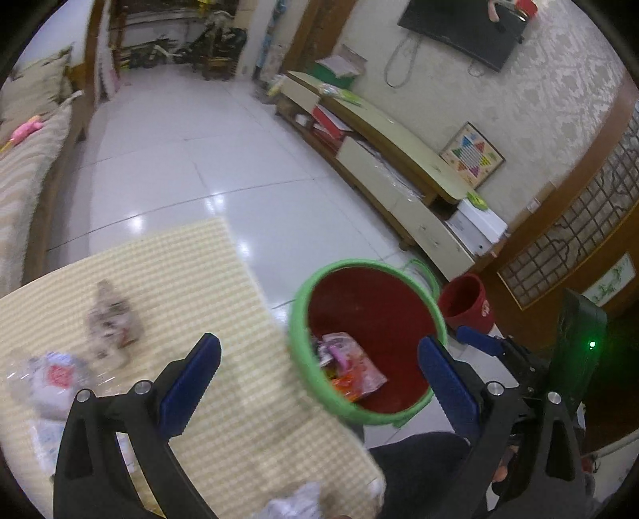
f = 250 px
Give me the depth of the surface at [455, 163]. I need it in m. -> 1.143 m
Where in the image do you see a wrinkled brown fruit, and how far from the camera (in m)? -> wrinkled brown fruit not visible
